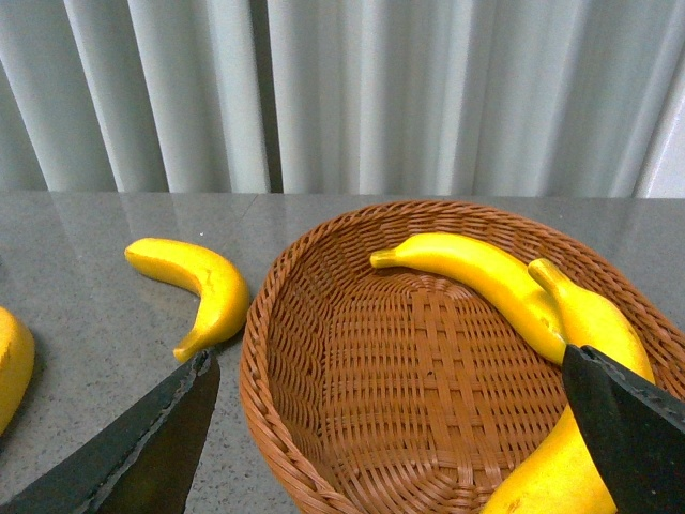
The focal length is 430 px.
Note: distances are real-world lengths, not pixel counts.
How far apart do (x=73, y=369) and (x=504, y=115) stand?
0.58 meters

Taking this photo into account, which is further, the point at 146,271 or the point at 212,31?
the point at 212,31

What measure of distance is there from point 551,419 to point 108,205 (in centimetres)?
60.0

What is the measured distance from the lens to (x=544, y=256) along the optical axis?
362 mm

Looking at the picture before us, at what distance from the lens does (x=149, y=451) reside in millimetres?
70

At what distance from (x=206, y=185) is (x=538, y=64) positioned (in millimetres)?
502

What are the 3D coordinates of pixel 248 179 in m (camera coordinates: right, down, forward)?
(-0.142, -0.125, 0.641)

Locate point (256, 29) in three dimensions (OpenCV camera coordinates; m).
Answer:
(-0.111, -0.298, 0.542)

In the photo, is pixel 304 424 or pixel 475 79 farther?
pixel 475 79

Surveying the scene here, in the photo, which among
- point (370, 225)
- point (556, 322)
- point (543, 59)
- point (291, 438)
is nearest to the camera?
point (291, 438)

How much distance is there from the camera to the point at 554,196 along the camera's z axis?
628 millimetres

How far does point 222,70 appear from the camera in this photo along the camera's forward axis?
57.4 centimetres

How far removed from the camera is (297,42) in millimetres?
543

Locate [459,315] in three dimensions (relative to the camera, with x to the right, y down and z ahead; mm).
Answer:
(96, 44, 352)

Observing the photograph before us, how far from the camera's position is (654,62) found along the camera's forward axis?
0.53m

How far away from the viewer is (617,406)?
8.3 cm

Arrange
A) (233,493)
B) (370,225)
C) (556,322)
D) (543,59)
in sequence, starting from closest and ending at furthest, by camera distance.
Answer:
(233,493) < (556,322) < (370,225) < (543,59)

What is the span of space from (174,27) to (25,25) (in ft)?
0.61

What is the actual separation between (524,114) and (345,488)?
21.56 inches

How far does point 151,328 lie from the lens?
1.188ft

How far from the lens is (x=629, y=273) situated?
43.2 cm

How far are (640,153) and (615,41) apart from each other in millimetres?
158

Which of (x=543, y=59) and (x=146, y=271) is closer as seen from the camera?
(x=146, y=271)
